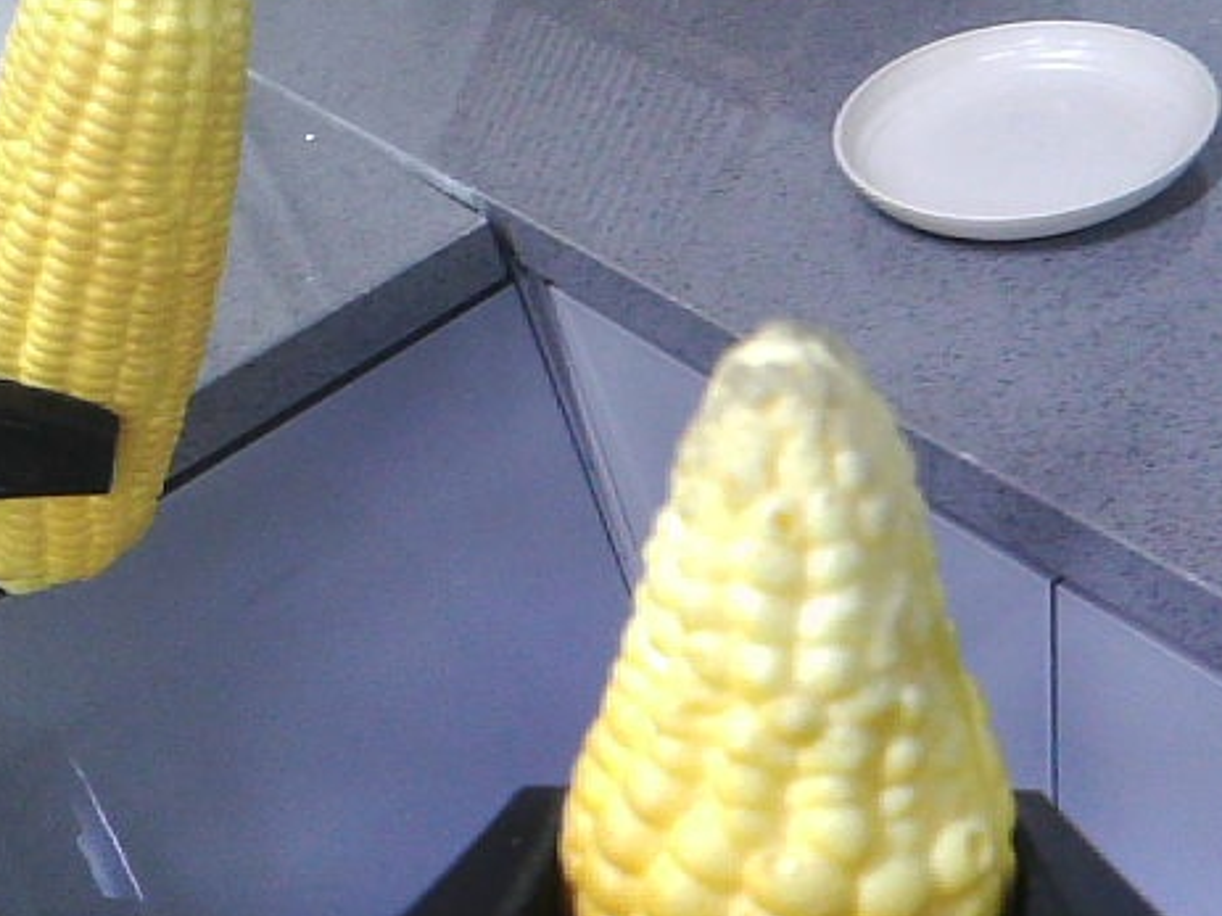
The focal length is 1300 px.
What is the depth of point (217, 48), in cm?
24.6
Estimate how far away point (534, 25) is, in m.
0.943
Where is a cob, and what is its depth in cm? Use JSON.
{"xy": [790, 864], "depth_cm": 9.0}
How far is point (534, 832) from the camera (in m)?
0.104
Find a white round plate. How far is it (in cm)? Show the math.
Position in the image: (1017, 130)
Edge pixels: (835, 130), (1212, 130)
Size in pixels = 1212 - 835 = 377 px
Actual size ≈ 20.9 cm
Distance = focal length × actual size / size in pixels = 1300 × 20.9 / 377 = 72.1 cm
